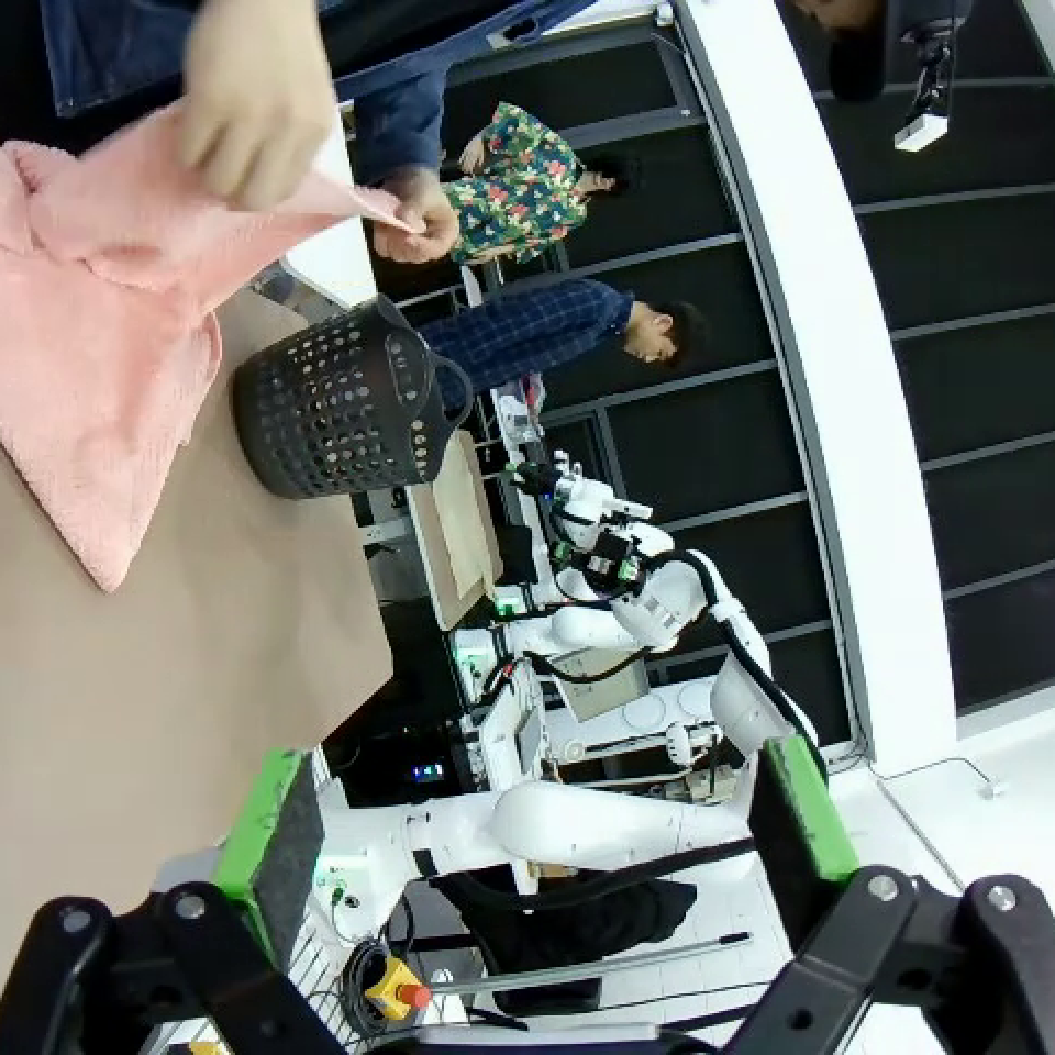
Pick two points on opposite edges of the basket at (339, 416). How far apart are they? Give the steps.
True span: about 20.7 cm
Edges: (317, 324), (386, 485)
Span in the image = sqrt((386 - 317)^2 + (485 - 324)^2) = 175 px
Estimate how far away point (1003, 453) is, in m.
4.433
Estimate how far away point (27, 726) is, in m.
0.448
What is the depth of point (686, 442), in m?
4.924
